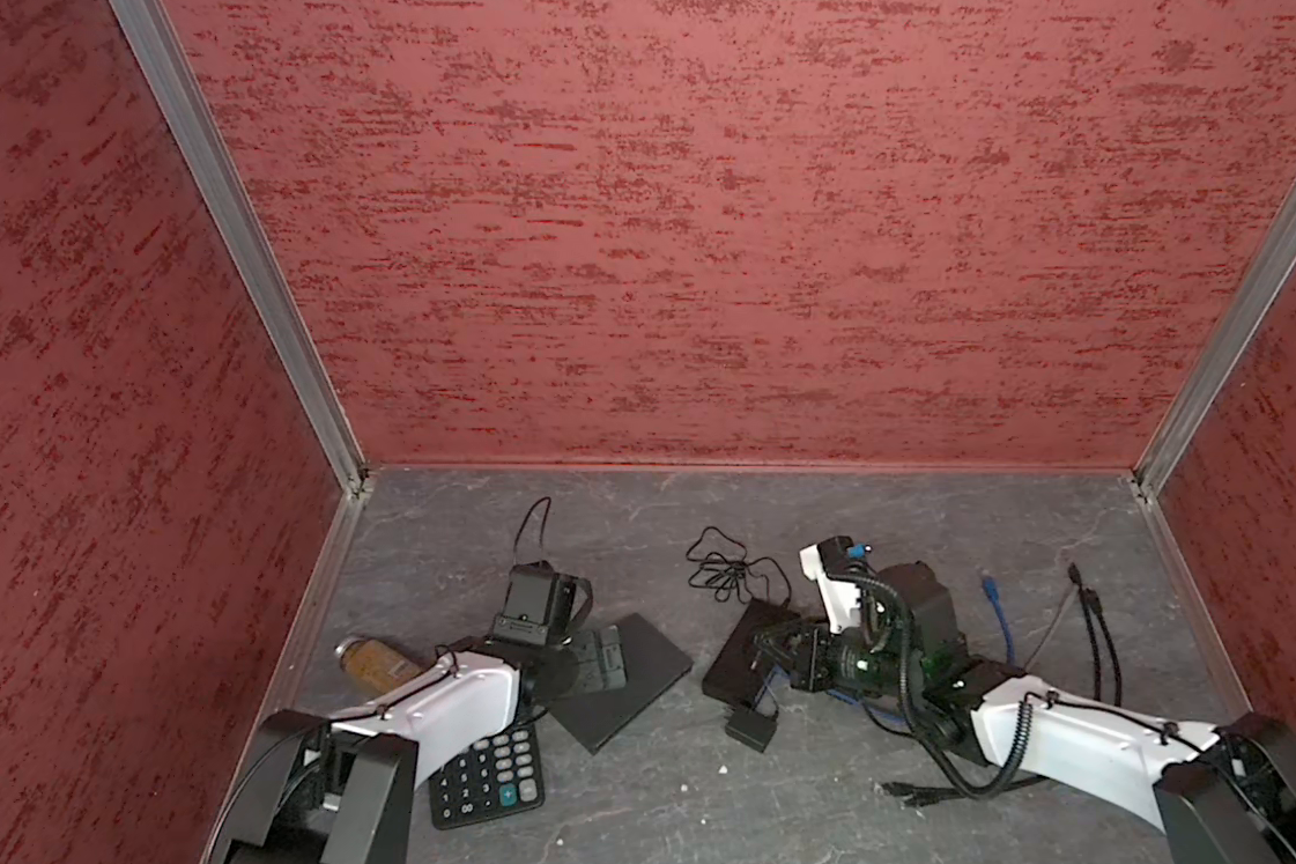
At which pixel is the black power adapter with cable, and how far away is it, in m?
(719, 559), 1.131 m
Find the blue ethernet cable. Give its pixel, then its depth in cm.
(986, 578), 111.4 cm
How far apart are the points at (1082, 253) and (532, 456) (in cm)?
79.2
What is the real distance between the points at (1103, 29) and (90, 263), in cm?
97.4
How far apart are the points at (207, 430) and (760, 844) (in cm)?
75.7
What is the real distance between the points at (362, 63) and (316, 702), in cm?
70.1
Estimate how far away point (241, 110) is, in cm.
88.2
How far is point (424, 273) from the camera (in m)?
1.023
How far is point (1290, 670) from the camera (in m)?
0.989
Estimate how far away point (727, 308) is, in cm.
105.7
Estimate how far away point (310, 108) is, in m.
0.875
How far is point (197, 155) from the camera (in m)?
0.887
